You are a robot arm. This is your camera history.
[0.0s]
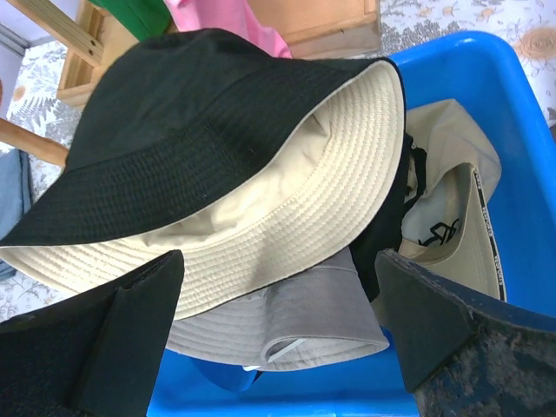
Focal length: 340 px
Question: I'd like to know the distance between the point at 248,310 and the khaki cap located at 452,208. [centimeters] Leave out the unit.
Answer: 24.7

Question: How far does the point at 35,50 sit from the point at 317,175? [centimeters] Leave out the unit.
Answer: 86.2

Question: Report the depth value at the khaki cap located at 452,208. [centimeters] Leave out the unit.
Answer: 37.0

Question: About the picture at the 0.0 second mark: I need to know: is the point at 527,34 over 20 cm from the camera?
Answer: Yep

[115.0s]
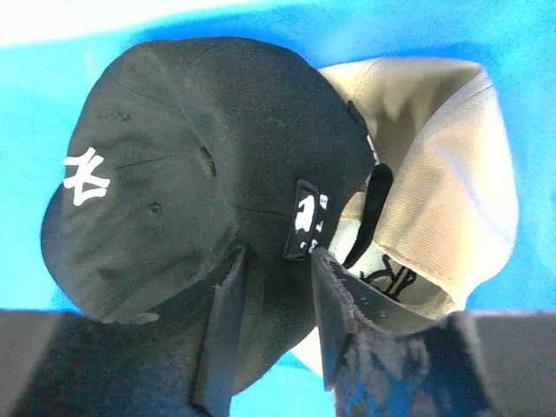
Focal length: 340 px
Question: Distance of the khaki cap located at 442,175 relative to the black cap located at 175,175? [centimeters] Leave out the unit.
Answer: 13.8

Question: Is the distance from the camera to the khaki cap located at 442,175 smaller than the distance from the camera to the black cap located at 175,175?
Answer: Yep

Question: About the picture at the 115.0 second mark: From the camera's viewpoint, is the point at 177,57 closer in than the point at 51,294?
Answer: Yep

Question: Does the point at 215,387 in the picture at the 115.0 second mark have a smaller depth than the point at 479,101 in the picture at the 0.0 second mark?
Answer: Yep

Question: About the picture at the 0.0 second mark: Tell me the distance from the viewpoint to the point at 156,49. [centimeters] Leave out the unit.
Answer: 24.7

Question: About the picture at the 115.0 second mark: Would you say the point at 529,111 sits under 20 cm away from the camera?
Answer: Yep

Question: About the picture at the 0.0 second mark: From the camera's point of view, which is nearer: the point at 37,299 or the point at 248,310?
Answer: point at 248,310

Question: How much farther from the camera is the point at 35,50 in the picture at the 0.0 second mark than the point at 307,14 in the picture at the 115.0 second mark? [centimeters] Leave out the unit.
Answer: 62.4

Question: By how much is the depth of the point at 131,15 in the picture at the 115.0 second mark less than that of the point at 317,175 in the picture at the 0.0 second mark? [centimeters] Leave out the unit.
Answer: 9.3

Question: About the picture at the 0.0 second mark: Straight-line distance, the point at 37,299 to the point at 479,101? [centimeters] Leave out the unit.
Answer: 69.9

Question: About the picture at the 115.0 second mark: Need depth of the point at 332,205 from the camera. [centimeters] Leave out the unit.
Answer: 13.8

